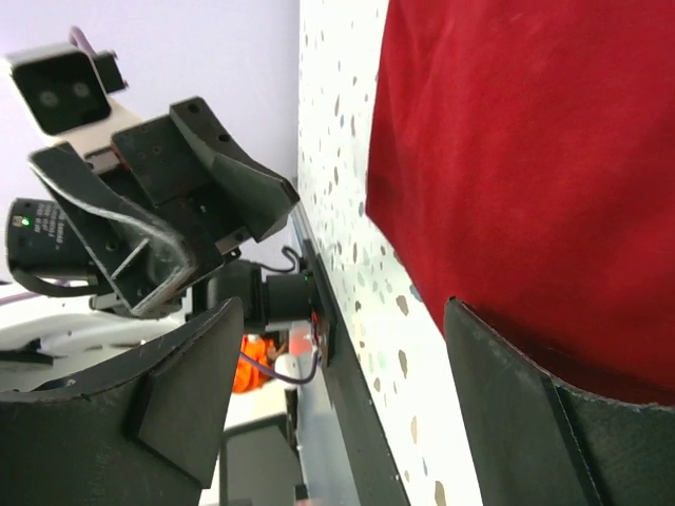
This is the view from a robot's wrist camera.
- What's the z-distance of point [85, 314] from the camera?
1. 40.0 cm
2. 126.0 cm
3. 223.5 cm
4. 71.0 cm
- 1
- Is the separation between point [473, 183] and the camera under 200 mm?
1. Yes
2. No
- 1
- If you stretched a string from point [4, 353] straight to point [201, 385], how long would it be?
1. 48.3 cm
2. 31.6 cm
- 1
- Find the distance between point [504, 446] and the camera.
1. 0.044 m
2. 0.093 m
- 2
